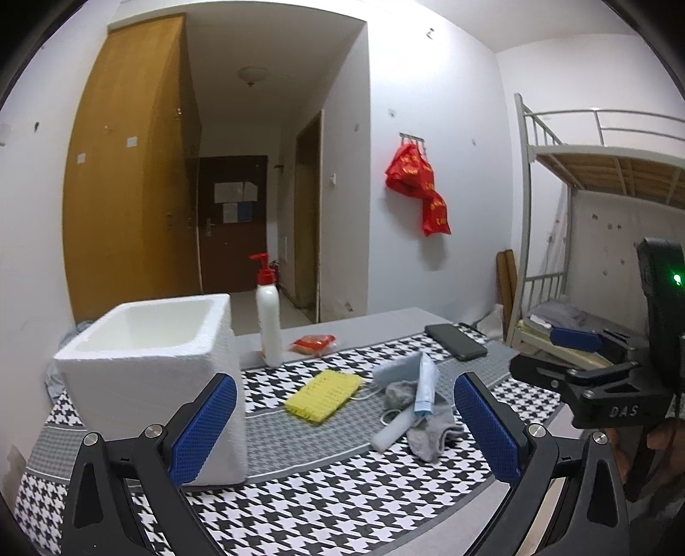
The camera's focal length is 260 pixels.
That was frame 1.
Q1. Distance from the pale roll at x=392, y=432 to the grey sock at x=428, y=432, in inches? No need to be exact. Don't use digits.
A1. Two inches

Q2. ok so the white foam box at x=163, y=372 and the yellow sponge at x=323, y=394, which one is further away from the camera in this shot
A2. The yellow sponge

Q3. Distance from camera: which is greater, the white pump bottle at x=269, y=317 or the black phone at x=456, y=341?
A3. The black phone

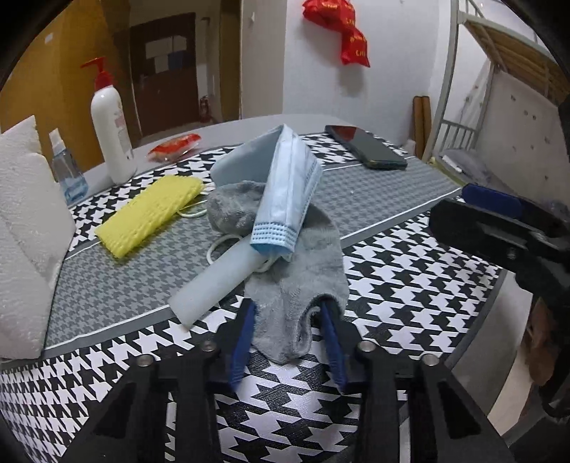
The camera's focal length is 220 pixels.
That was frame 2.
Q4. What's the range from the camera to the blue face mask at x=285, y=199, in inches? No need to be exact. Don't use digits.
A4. Five inches

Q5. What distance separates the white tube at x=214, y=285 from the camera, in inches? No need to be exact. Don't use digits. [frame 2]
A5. Five inches

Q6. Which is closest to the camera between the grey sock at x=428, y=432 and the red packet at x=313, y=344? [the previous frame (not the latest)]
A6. The grey sock

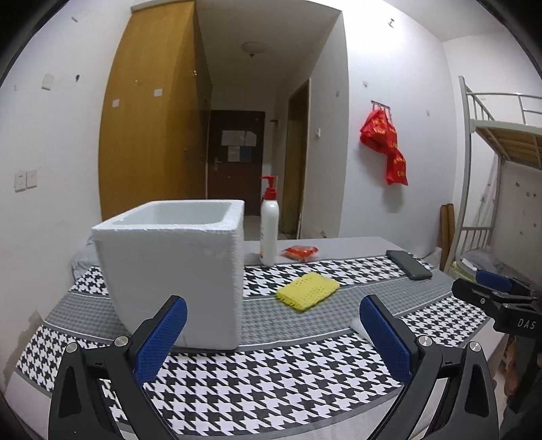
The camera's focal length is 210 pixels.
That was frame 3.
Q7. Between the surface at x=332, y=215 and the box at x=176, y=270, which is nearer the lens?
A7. The box at x=176, y=270

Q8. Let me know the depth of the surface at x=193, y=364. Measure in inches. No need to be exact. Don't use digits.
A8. Eight inches

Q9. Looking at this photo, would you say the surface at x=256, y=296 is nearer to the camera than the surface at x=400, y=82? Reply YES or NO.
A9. YES

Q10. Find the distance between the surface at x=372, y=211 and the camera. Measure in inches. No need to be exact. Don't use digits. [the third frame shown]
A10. Sixty inches

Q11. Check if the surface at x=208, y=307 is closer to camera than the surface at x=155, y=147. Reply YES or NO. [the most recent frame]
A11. YES

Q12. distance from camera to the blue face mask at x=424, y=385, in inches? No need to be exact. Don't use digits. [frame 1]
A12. Twelve inches

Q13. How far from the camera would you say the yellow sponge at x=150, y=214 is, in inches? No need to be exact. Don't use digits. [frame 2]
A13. Seven inches

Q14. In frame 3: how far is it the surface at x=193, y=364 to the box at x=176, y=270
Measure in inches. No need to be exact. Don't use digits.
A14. Five inches

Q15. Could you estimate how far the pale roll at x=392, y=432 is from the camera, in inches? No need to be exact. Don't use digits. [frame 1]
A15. Eleven inches

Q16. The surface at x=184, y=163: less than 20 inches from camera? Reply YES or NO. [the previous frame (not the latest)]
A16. YES

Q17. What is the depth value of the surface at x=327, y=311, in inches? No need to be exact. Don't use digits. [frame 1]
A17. Eighty-eight inches

